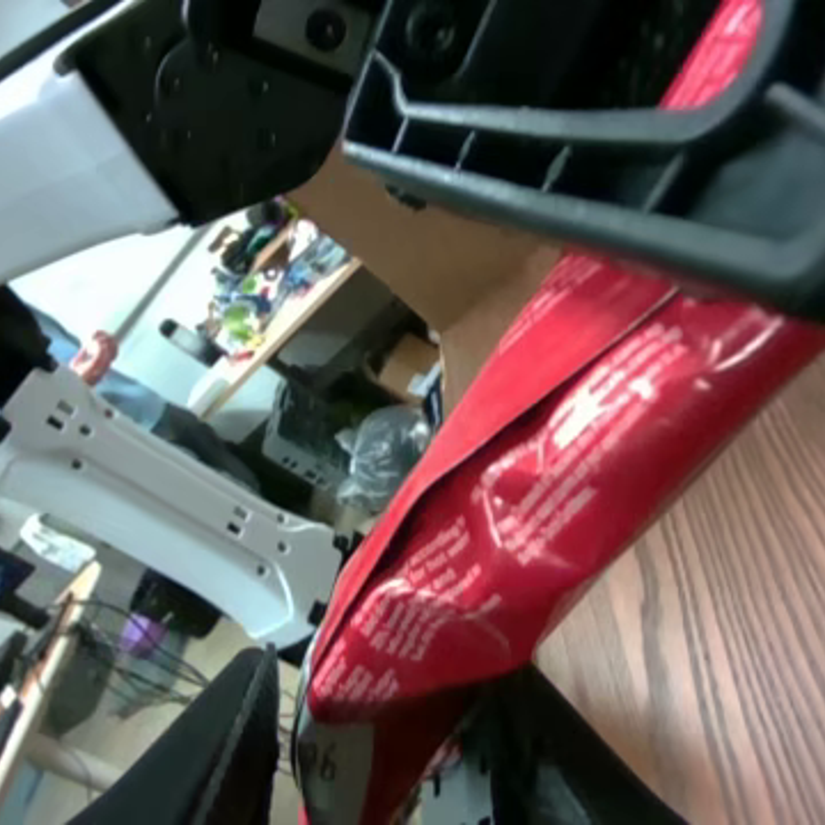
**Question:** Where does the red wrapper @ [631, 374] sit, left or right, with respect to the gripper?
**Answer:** right

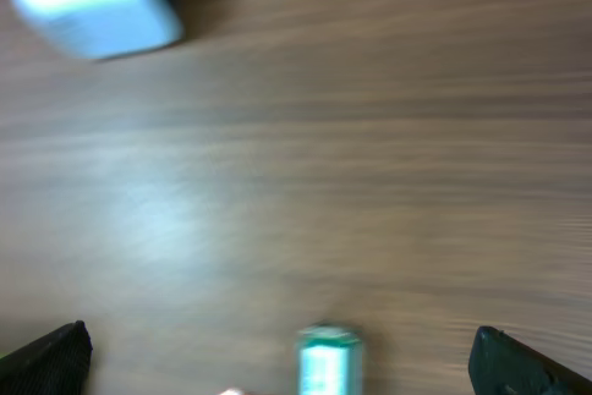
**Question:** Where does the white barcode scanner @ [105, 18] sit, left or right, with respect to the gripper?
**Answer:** left

